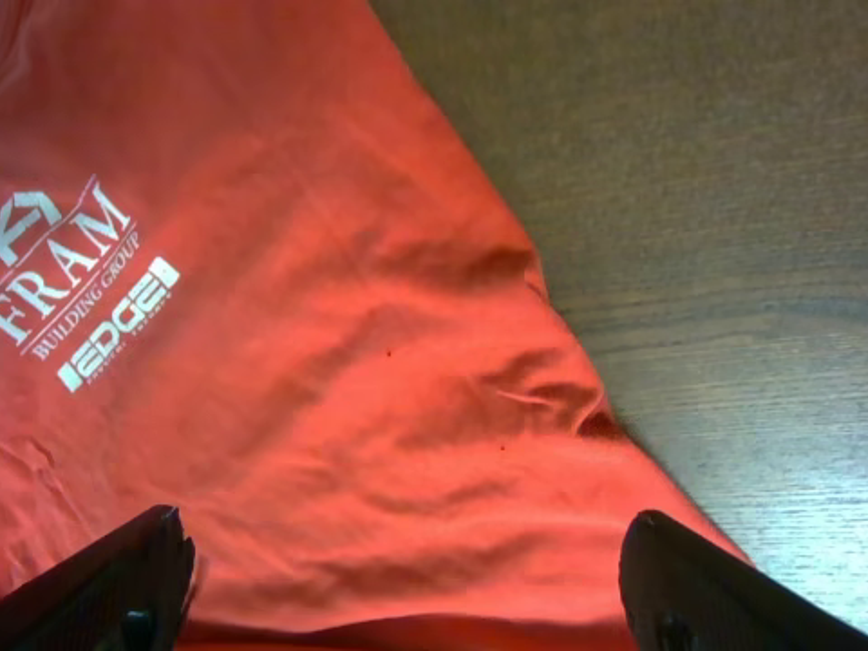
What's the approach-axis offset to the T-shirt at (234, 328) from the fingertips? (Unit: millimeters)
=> Close to 193 millimeters.
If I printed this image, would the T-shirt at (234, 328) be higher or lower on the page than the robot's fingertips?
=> The T-shirt at (234, 328) is higher in the image.
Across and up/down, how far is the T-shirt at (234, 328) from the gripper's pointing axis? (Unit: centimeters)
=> In the gripper frame, pointing the fingers straight at the T-shirt at (234, 328) calls for a shift of 8.6 centimeters to the left and 5.2 centimeters down.
